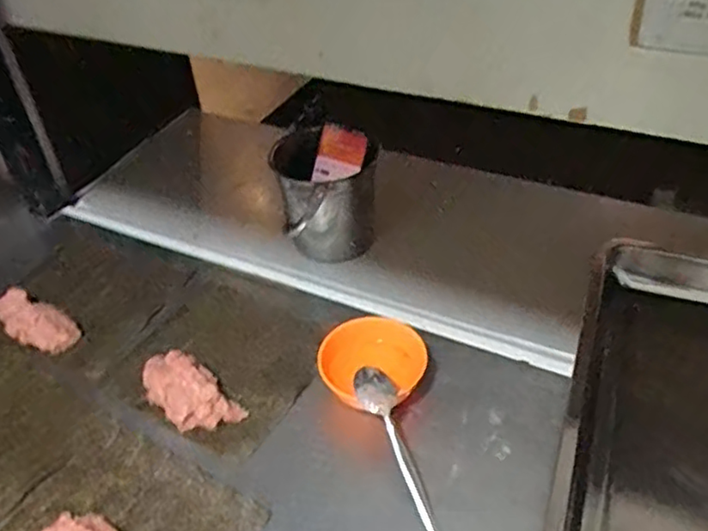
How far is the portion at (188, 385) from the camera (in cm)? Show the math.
Edge pixels: (157, 354), (230, 423)
Physical size ≈ 10.2 cm
Size in the image = √((230 - 157)² + (423 - 354)²) = 100 px
Focal length ≈ 660 px
Depth = focal length × physical size / size in the image = 660 × 10.2 / 100 = 67.3 cm
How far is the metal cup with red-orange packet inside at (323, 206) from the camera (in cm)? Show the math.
Edge pixels: (321, 126), (321, 262)
Physical size ≈ 17.2 cm
Size in the image = 262 - 126 = 136 px
Depth = focal length × physical size / size in the image = 660 × 17.2 / 136 = 83.5 cm
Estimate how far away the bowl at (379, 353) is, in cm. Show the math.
Edge pixels: (316, 362), (428, 362)
Physical size ≈ 11.3 cm
Size in the image = 428 - 316 = 112 px
Depth = focal length × physical size / size in the image = 660 × 11.3 / 112 = 66.6 cm
